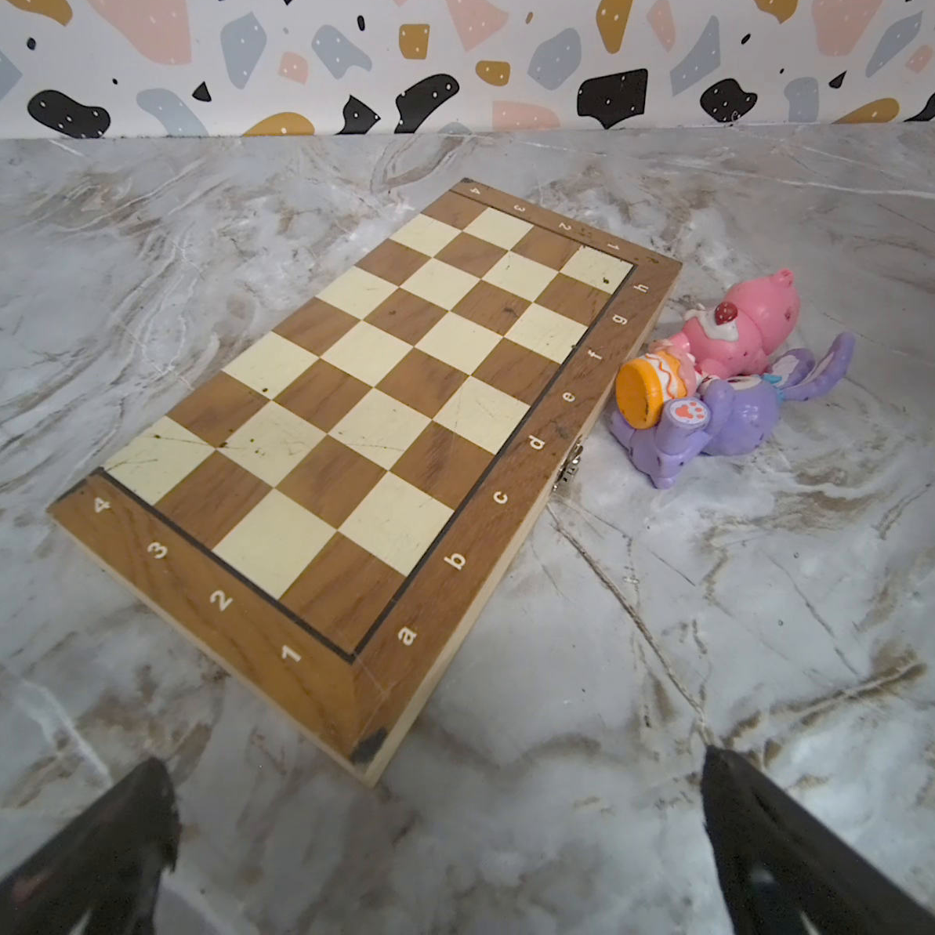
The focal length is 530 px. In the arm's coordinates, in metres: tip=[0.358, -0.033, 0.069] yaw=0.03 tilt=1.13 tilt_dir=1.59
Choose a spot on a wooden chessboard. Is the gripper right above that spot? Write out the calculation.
Wooden chessboard: pixel (374, 419)
Going straight down, the gripper lands at: (434, 831)
Offset right in the picture ≈ -0.023 m
Offset up in the picture ≈ 0.111 m
Picture right, in the arm's axes = (cos(yaw), sin(yaw)) = (cos(0.03), sin(0.03)) = (1.000, 0.030)
Picture up, in the arm's axes = (-sin(yaw), cos(yaw)) = (-0.030, 1.000)
Move = offset right * picture right + offset up * picture up = -0.023 * (1.000, 0.030) + 0.111 * (-0.030, 1.000) = (-0.026, 0.110) m
Target = tip + move = (0.358, -0.033) + (-0.026, 0.110) = (0.332, 0.077) m
Distance to move = sqrt((-0.026)^2 + 0.110^2) = 0.113 m
Lined up (within 0.02 m)? 0.113 >= 0.02, so no
